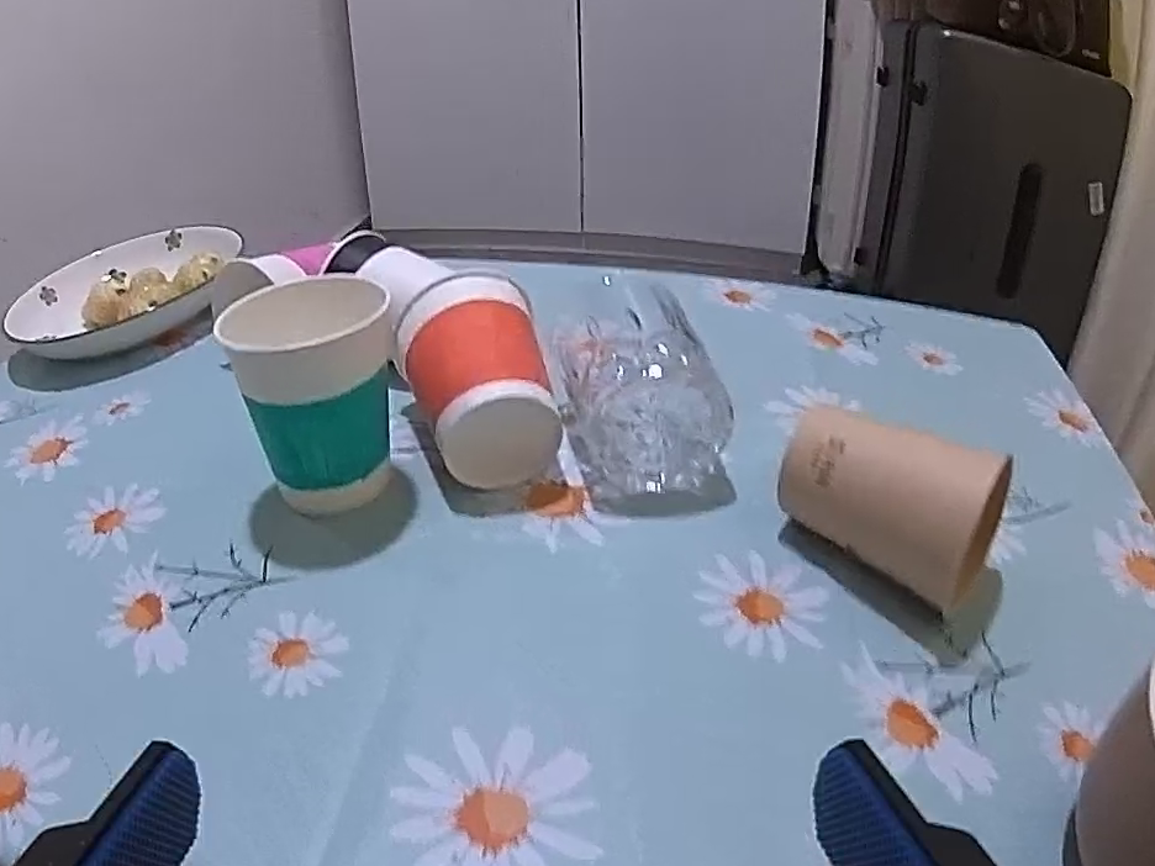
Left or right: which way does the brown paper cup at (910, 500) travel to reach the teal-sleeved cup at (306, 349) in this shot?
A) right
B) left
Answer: B) left
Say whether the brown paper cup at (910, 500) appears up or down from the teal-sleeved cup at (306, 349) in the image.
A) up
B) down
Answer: B) down
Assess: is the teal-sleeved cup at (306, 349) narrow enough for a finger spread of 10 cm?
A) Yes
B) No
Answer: A) Yes
